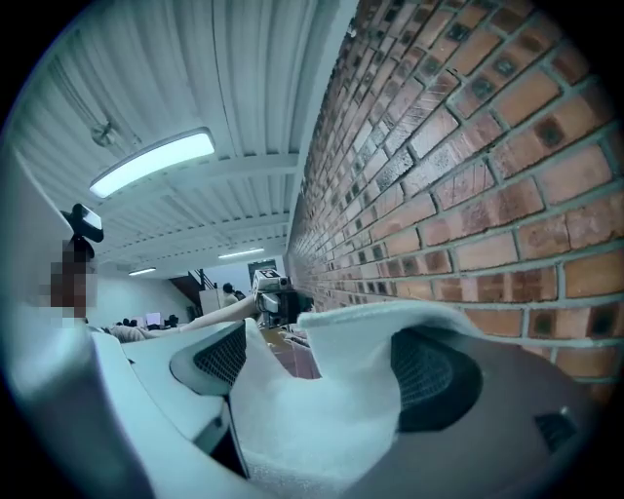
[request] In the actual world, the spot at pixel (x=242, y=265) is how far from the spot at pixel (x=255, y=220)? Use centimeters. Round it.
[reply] Estimated: 377 cm.
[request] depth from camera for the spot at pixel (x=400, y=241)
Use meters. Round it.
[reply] I'd say 0.35 m.
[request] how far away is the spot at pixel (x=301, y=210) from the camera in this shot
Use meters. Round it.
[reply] Looks like 1.43 m.
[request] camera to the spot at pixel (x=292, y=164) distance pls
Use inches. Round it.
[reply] Close to 55 in.
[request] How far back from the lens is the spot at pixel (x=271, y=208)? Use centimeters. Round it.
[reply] The spot at pixel (x=271, y=208) sits about 245 cm away.
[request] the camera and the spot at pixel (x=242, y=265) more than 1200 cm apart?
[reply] no
